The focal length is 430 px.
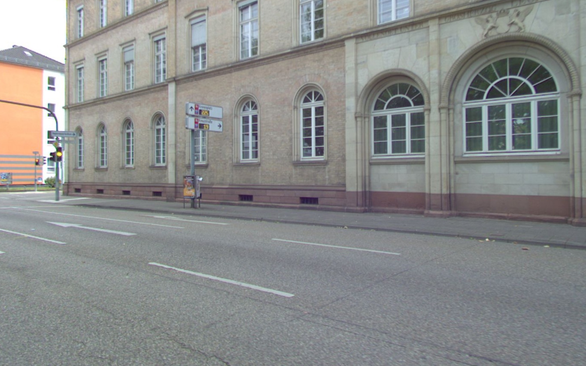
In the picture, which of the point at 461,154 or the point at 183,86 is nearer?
the point at 461,154

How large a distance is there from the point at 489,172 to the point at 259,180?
855 centimetres

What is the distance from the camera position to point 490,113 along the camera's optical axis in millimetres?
12378

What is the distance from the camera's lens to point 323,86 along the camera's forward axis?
49.8 ft

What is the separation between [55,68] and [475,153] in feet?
147

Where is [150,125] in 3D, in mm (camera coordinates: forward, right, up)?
(22484, -7573, 3008)

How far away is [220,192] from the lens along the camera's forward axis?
18.6 metres

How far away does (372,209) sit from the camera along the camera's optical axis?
1448 centimetres

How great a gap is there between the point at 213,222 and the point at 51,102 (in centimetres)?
3879

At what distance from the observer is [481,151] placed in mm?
12464

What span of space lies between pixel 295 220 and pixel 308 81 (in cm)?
536

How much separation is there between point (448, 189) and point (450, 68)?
3.41m

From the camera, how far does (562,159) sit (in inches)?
439

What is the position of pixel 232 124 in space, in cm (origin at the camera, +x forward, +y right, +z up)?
(1815, -260, 243)

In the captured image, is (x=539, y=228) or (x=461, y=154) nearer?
(x=539, y=228)

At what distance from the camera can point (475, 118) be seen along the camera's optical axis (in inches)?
501

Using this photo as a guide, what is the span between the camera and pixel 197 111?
17.1 m

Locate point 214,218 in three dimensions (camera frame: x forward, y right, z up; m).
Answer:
(14.87, -2.75, -1.19)

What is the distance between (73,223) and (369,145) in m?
9.66

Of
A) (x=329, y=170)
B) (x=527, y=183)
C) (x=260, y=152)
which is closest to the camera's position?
(x=527, y=183)

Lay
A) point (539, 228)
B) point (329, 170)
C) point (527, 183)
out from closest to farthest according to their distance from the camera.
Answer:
point (539, 228)
point (527, 183)
point (329, 170)

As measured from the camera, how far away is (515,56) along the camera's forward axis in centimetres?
1184

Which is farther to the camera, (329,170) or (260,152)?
(260,152)
